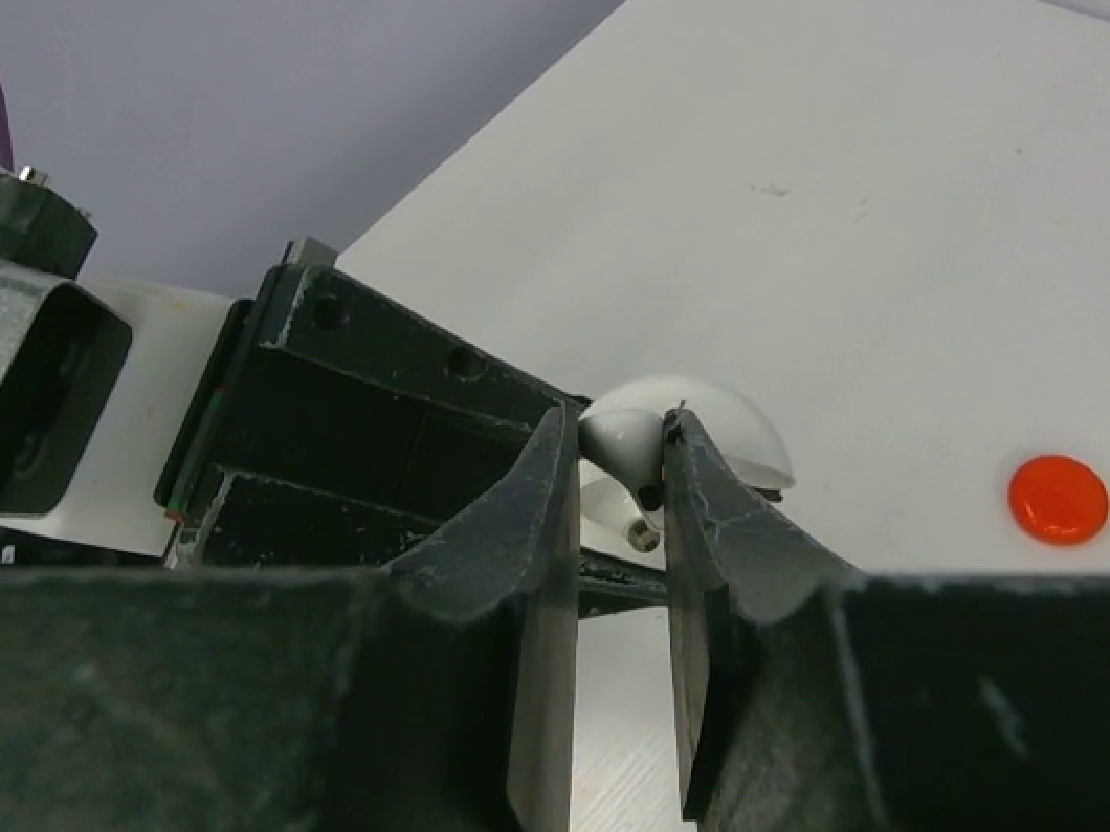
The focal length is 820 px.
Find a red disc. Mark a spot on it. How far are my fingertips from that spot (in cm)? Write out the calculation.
Where the fingertips would meet: pixel (626, 424), depth ≈ 14.9 cm
Red disc: pixel (1058, 495), depth ≈ 43.2 cm
Ahead = object depth − fingertip depth = 43.2 − 14.9 = 28.3 cm
Right of the fingertips ≈ 22.7 cm
Down from the fingertips ≈ 7.0 cm
Total distance = √(ahead² + right² + down²) = √(28.3² + 22.7² + 7.0²) = 36.9 cm
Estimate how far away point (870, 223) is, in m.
0.57
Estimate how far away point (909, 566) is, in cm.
44.8
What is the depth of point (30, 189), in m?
0.15
